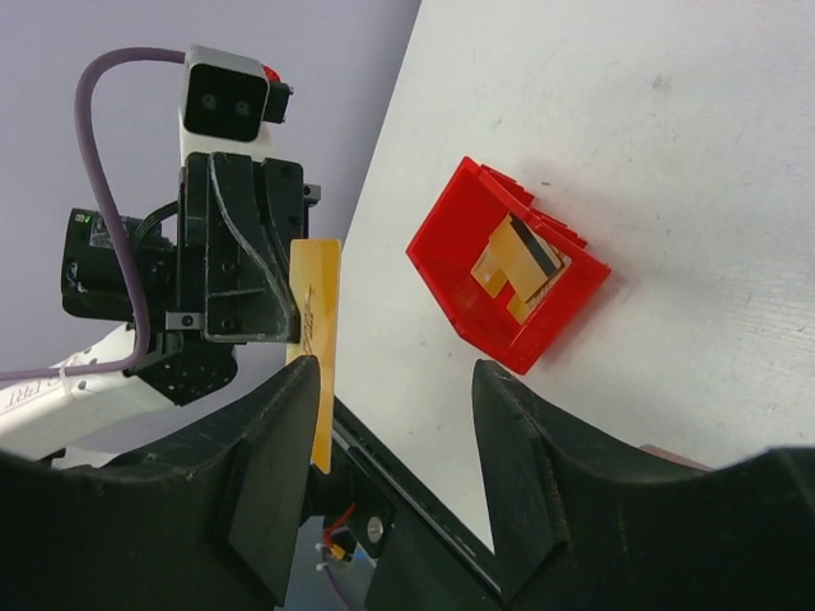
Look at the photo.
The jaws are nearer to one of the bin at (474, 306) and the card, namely the card.
